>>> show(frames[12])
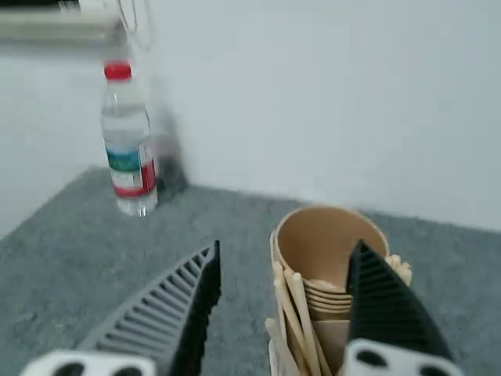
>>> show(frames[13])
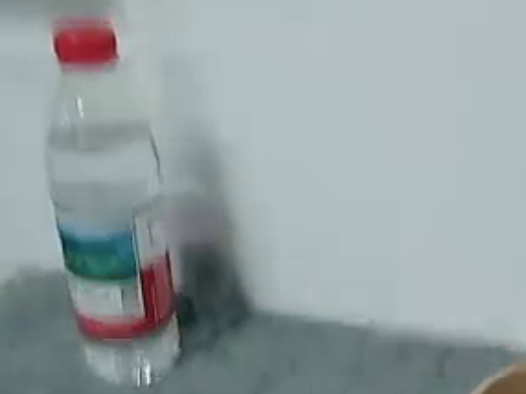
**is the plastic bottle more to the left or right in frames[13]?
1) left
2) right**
1)

